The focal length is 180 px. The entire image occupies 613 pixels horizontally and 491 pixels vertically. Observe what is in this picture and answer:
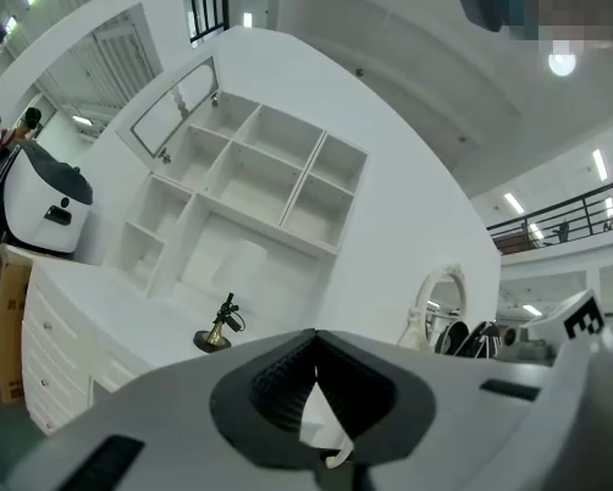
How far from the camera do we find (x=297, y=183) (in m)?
0.833

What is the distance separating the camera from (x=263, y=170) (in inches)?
38.68

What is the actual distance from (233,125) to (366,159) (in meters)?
0.918

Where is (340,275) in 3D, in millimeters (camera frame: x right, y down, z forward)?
(191, 172, 1034)

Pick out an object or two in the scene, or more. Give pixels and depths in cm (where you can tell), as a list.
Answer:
- white desk (108, 302)
- table lamp (217, 325): 56.7 cm

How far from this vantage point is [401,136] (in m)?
1.397

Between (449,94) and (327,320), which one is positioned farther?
(449,94)

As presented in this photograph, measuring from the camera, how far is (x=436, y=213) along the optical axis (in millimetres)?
1289

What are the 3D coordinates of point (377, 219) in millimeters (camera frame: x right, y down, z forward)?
(472, -172, 1156)

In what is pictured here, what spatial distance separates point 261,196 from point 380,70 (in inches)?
190.41

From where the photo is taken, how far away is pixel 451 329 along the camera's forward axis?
889mm

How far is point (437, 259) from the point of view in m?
1.206

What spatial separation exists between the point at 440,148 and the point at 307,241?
18.309 ft

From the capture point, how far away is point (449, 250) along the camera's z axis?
1.249 m

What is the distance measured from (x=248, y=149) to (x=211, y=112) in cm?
42.6

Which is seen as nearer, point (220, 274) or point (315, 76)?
point (220, 274)

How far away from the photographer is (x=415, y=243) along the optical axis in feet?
3.889

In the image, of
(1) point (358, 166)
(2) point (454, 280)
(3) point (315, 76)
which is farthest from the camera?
(3) point (315, 76)
